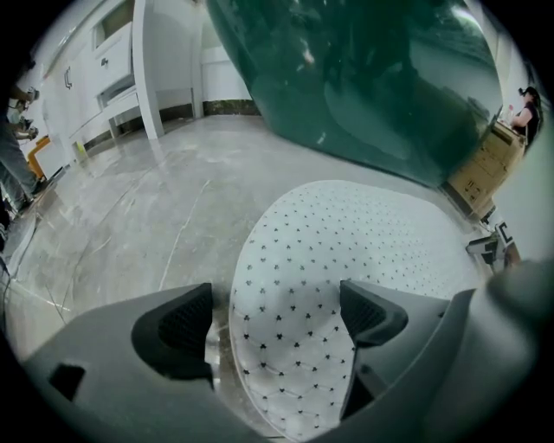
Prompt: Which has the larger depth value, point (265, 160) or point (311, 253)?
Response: point (265, 160)

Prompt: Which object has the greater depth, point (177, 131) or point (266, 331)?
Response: point (177, 131)

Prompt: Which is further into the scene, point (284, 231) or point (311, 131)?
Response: point (311, 131)

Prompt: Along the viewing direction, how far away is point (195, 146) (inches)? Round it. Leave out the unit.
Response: 11

